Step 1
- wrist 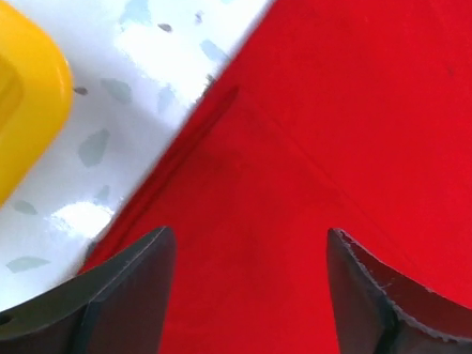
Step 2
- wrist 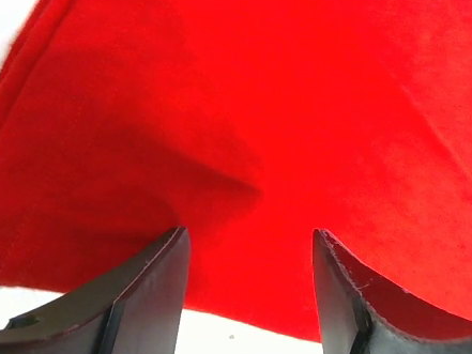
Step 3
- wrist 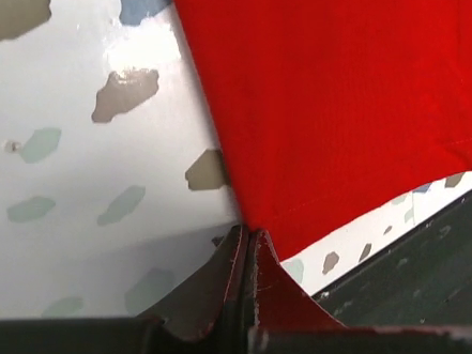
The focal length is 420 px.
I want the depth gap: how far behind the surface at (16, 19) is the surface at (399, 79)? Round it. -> The surface at (399, 79) sits 2 in further back.
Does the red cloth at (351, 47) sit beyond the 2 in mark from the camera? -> Yes.
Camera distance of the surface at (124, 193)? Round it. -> Depth: 5 in.
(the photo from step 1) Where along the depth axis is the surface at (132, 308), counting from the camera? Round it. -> The depth is 4 in.
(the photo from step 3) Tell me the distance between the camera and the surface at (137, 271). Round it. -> About 6 in.
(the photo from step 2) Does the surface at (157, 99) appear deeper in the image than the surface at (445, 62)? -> No.
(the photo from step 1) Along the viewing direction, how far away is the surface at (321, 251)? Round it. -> That's 9 in.
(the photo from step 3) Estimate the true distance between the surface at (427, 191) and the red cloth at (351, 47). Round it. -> About 4 in, straight-line.
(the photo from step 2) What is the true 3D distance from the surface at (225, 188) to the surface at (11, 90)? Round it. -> Around 3 in.
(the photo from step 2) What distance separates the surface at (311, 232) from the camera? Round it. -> About 7 in from the camera.
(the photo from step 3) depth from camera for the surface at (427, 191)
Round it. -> Estimated at 8 in.
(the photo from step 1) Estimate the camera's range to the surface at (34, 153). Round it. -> I'd estimate 4 in.
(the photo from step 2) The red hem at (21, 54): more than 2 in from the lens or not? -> Yes.
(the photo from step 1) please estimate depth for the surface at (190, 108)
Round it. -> Estimated at 7 in.
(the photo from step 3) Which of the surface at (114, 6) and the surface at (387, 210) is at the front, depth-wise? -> The surface at (114, 6) is the nearer one.
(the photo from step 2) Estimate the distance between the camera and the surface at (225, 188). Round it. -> I'd say 6 in.
